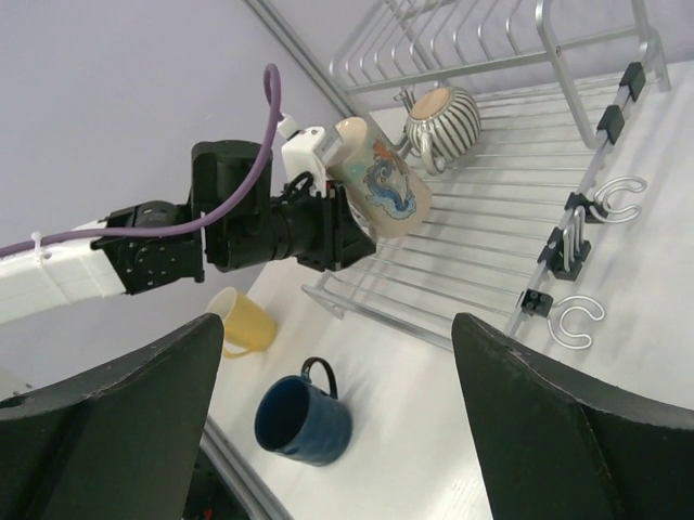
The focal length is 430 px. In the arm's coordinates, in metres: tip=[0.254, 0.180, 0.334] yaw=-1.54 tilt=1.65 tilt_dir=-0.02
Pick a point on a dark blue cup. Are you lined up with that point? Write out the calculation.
Dark blue cup: at (315, 423)
Going straight down, the gripper lands: below the picture
Gap right in the picture ~ -0.225 m
Gap up in the picture ~ 0.119 m
Picture right, in the arm's axes = (cos(yaw), sin(yaw)) = (cos(-1.54), sin(-1.54)) = (0.031, -1.000)
Picture up, in the arm's axes = (-sin(yaw), cos(yaw)) = (1.000, 0.031)
Move = gap right * picture right + gap up * picture up = -0.225 * (0.031, -1.000) + 0.119 * (1.000, 0.031) = (0.112, 0.229) m
Goal = tip + move = (0.254, 0.180) + (0.112, 0.229) = (0.366, 0.409) m
Distance to move = sqrt(0.112**2 + 0.229**2) = 0.255 m
Lined up (within 0.02 m)? 0.255 >= 0.02, so no
